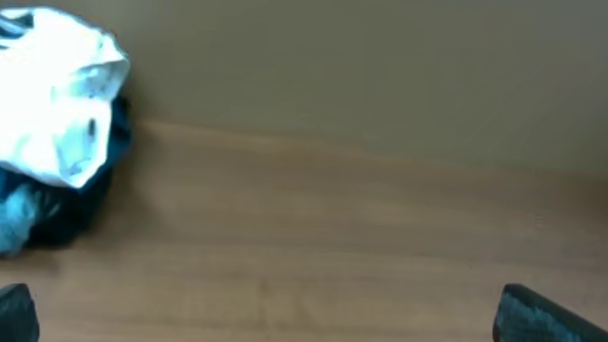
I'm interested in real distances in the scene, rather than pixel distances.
Compute the norm of the vector from pixel (304, 326) to pixel (212, 50).
34.8 cm

Length of the straight line joining pixel (345, 250) and pixel (336, 0)?
29.3 cm

Tell me how far it is between pixel (165, 123) and pixel (34, 13).
20.5 cm

In this picture, how far from the camera is pixel (34, 13)?
46.6 cm

